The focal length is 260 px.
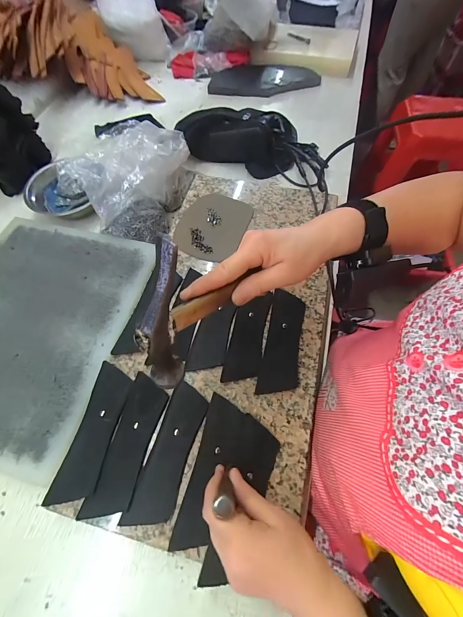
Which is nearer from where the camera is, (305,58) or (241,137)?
(241,137)

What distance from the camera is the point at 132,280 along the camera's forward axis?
44.2 centimetres

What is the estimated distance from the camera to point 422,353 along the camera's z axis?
202mm

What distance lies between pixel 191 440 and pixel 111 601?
183 mm

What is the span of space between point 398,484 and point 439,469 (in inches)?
1.21

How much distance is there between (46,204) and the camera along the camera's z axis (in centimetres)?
56.3

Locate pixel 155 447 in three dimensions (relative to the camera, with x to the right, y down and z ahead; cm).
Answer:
(-9.6, 17.6, 33.4)

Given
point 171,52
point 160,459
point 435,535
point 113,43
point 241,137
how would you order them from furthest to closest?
point 171,52, point 113,43, point 241,137, point 160,459, point 435,535

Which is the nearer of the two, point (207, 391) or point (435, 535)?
point (435, 535)

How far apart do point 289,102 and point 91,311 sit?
801 millimetres

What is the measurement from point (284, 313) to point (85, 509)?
1.158 feet

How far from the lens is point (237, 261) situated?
0.800ft

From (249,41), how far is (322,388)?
937 mm

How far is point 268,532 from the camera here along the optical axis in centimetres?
23.1

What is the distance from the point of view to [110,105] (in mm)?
731

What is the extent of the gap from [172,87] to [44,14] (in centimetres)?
32.1

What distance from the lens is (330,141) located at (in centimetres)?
78.3

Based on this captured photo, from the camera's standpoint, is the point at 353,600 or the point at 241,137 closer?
the point at 353,600

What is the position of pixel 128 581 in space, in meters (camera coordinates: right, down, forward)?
(-0.117, 0.311, 0.301)

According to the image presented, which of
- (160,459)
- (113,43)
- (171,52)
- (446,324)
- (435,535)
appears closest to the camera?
(435,535)

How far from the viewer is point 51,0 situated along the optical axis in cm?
64.3

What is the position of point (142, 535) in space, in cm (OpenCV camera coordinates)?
(-10.0, 25.5, 29.6)

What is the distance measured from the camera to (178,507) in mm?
306
